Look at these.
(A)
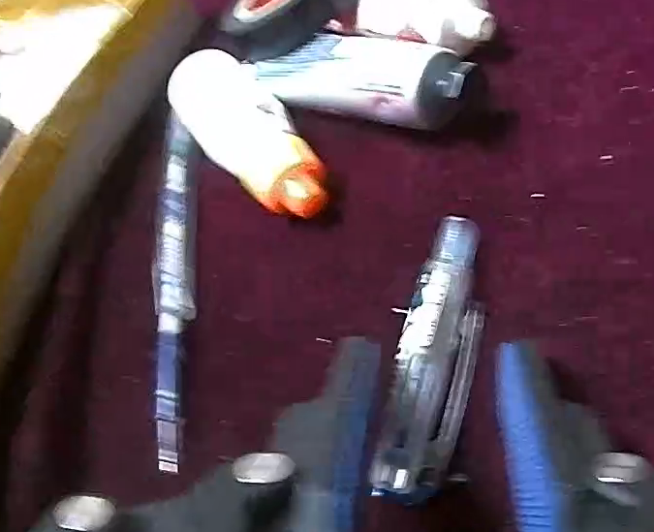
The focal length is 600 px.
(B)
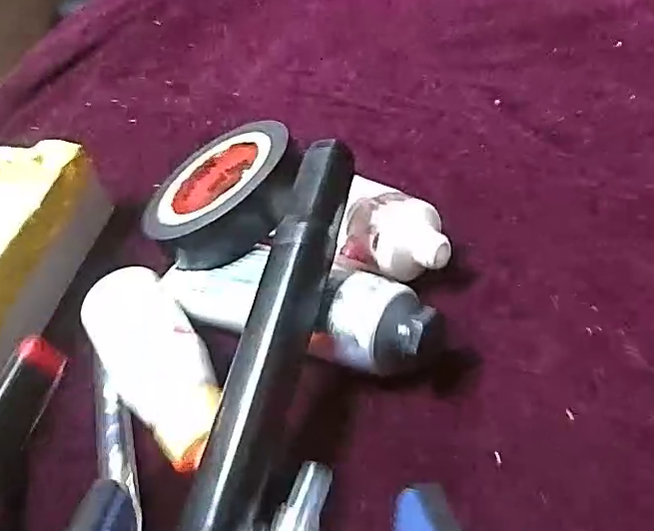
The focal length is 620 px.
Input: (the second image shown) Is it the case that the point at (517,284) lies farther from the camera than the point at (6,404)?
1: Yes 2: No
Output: 1
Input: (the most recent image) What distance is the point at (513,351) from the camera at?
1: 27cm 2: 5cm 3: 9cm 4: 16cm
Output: 4
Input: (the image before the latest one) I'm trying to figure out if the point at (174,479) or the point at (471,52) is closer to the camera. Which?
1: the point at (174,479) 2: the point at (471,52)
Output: 1
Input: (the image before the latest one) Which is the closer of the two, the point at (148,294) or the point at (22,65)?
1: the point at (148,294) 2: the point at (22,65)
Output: 1
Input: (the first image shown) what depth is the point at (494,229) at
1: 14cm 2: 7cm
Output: 1
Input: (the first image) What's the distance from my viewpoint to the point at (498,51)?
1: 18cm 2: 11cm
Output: 1
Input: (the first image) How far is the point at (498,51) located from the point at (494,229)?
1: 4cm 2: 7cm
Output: 2
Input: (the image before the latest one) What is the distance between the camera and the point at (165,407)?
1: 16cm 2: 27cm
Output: 1
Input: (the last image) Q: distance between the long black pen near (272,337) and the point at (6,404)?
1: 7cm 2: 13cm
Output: 1
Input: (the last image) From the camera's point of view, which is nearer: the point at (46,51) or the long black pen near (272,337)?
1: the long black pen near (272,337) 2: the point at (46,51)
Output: 1
